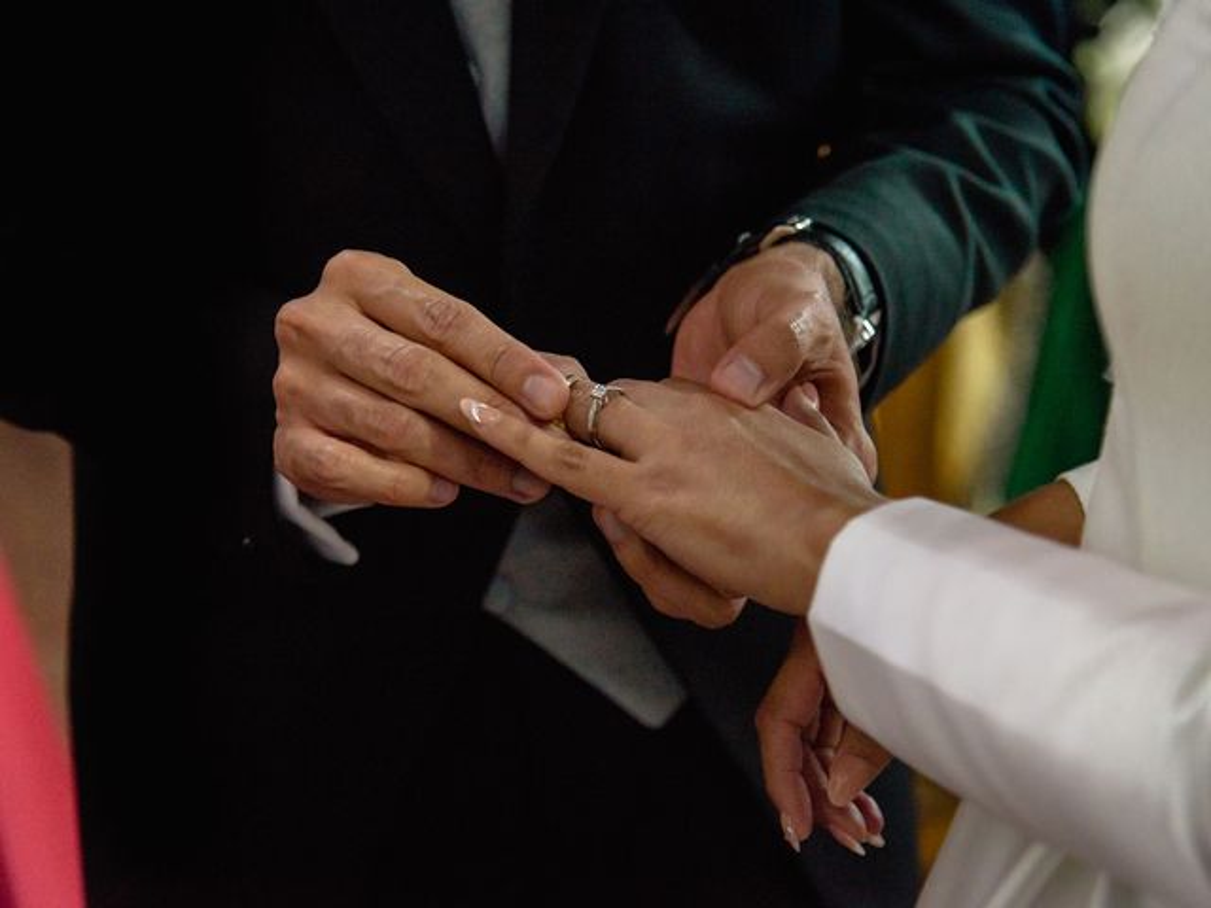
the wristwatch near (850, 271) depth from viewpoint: 809 mm
